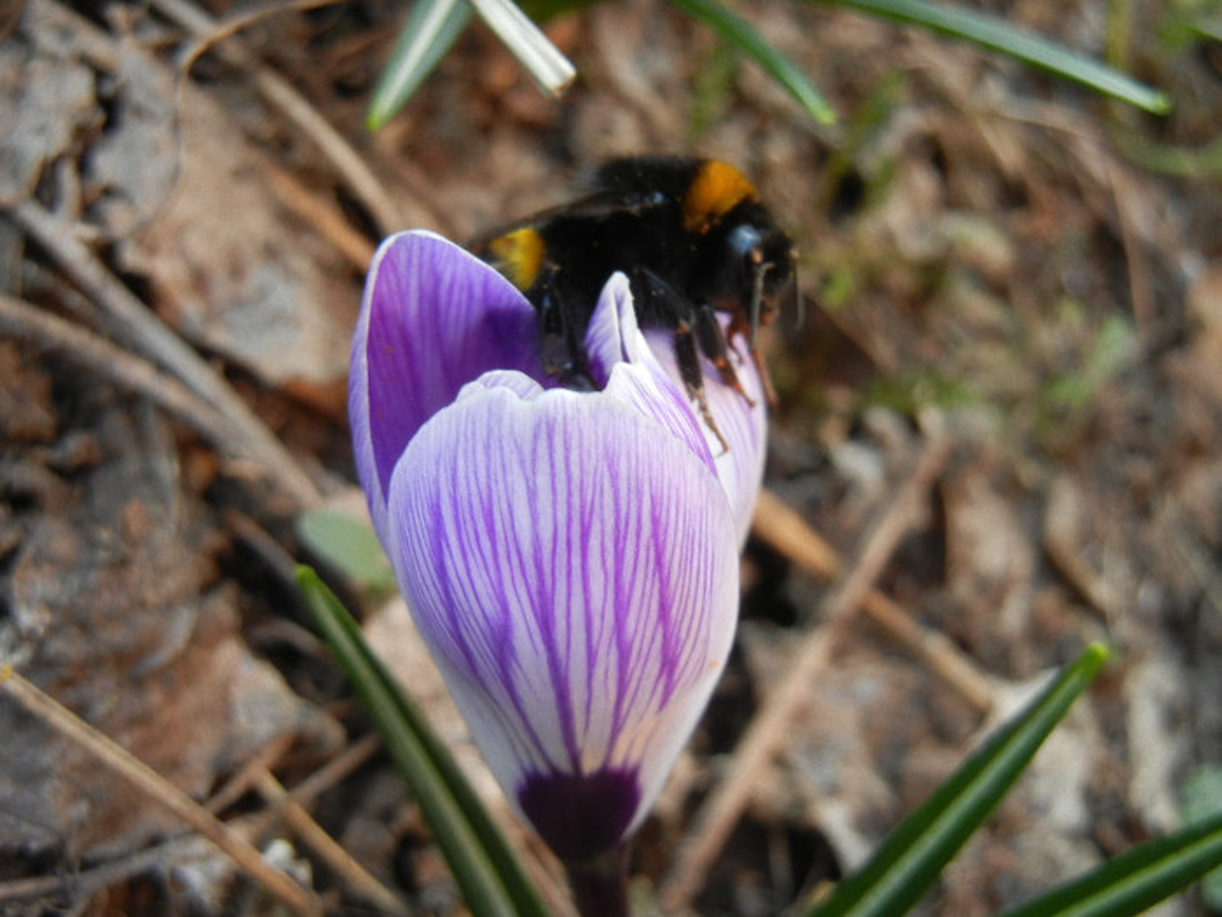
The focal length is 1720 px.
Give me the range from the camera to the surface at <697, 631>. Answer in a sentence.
I'd say 4.3 inches.
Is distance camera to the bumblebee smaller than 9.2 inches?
Yes
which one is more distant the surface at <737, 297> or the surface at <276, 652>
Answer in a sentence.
The more distant is the surface at <276, 652>.
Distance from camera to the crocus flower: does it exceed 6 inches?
No
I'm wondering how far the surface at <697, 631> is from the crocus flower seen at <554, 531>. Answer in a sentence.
I'd say 0.5 inches.
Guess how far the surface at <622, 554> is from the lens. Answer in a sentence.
I'd estimate 4.1 inches.
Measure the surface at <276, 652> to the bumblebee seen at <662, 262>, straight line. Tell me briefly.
Just about 2.3 inches.
